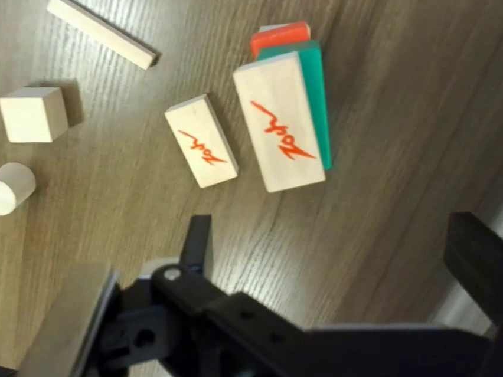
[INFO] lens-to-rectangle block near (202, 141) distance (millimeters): 292
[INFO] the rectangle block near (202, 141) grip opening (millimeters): 32
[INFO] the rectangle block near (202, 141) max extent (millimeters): 62
